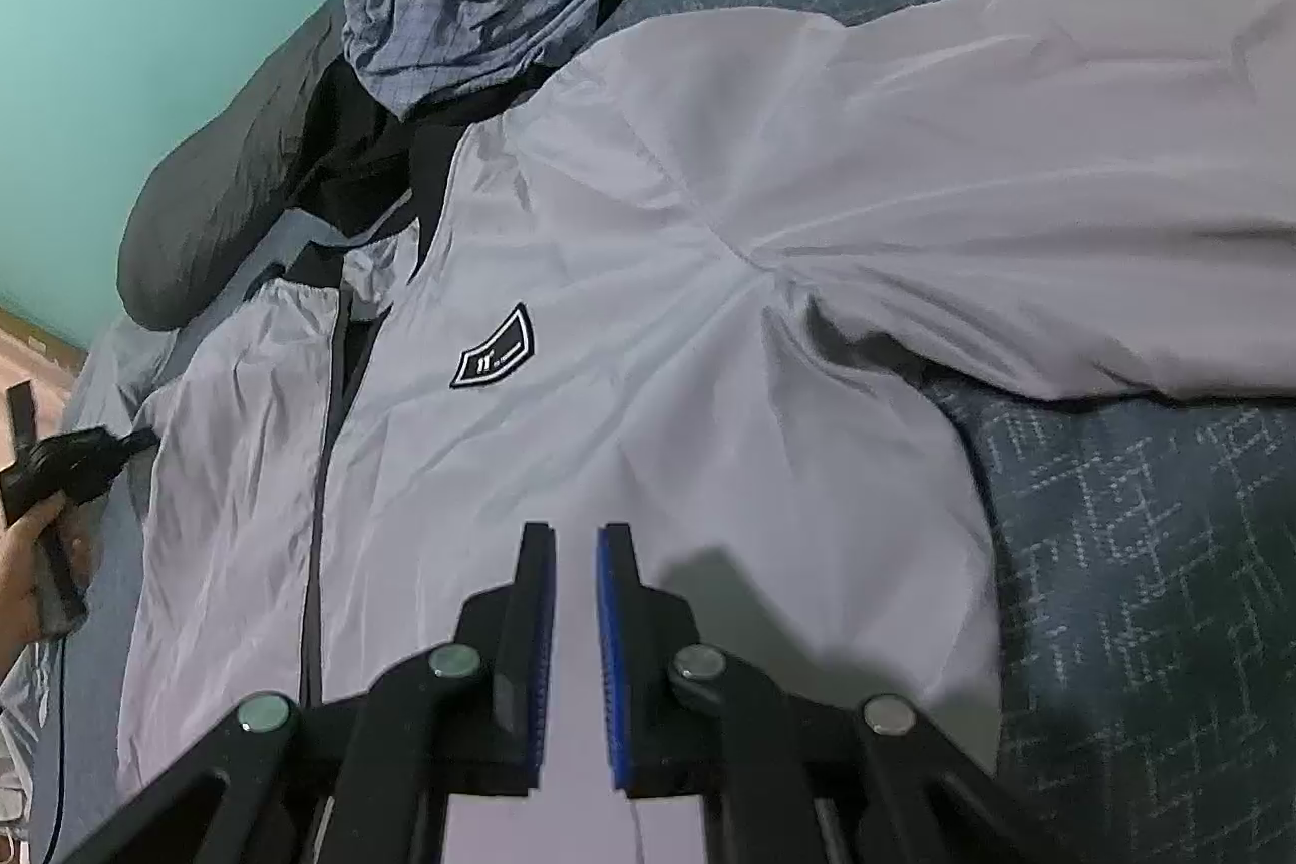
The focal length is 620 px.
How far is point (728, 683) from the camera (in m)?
0.07
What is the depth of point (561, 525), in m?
0.17
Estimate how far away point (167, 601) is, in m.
0.33
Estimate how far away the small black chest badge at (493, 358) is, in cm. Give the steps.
Physical span ≈ 4.1 cm
Edge pixels: (461, 388), (531, 324)
Apparent span = √((531 - 461)² + (388 - 324)²) = 95 px
Distance = focal length × physical span / apparent span = 620 × 4.1 / 95 = 26.8 cm
